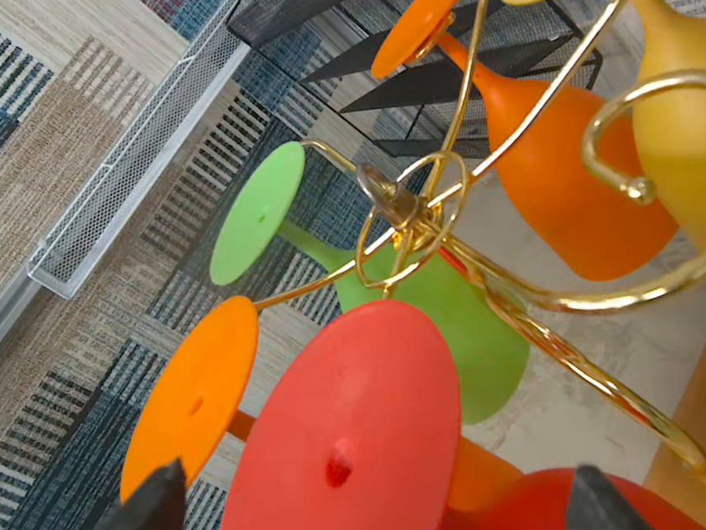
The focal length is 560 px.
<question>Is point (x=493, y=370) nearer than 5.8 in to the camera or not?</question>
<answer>No</answer>
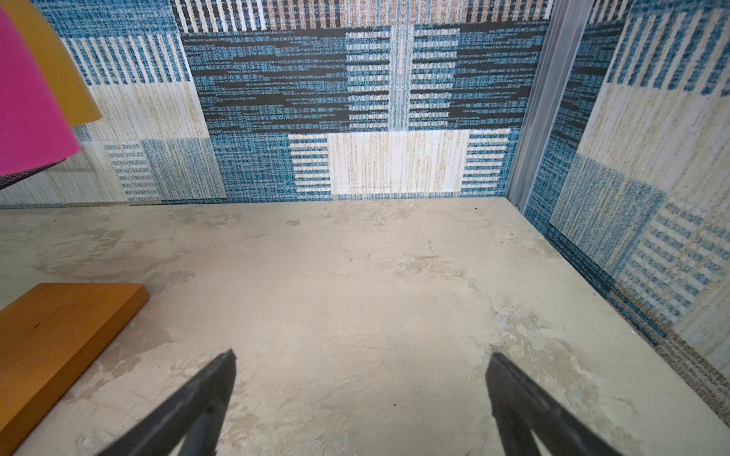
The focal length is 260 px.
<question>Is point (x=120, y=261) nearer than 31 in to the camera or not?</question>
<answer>Yes</answer>
